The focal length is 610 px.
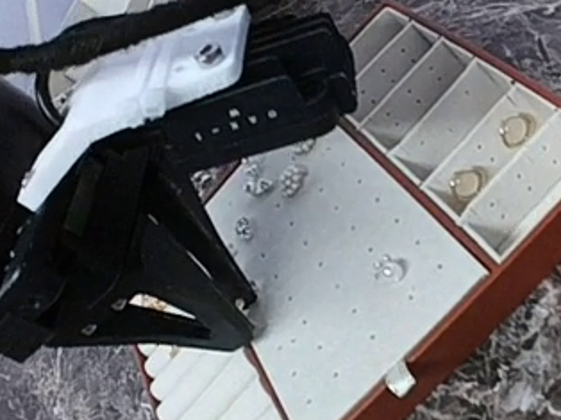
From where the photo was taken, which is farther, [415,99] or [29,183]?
[415,99]

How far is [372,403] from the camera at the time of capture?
0.192 metres

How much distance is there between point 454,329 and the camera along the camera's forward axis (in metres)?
0.187

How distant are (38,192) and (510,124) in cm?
16.1

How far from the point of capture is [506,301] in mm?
190

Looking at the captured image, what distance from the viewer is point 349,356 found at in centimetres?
20.5

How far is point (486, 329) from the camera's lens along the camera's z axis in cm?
19.4

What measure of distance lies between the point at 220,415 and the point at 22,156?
0.431ft

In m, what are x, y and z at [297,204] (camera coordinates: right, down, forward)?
(0.007, -0.002, 0.260)

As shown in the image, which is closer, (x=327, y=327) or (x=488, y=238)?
(x=488, y=238)

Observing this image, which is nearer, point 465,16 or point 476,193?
point 476,193

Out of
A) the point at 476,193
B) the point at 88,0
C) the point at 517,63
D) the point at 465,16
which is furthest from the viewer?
the point at 88,0

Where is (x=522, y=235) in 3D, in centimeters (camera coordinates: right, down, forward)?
(7.6, 0.7, 18.1)

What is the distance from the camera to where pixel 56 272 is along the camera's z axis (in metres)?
0.156

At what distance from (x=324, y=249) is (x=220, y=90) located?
0.104 m

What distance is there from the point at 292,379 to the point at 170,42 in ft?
0.416

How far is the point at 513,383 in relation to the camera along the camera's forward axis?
184 mm

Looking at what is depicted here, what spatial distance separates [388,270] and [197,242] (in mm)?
69

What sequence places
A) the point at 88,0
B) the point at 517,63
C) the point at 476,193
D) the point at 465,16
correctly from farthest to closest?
the point at 88,0 → the point at 465,16 → the point at 517,63 → the point at 476,193

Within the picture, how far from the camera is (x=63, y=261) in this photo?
162 millimetres

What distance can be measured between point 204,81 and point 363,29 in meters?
0.166

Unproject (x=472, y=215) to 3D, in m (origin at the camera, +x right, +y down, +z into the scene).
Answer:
(0.065, 0.002, 0.201)

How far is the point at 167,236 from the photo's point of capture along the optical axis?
0.195 m
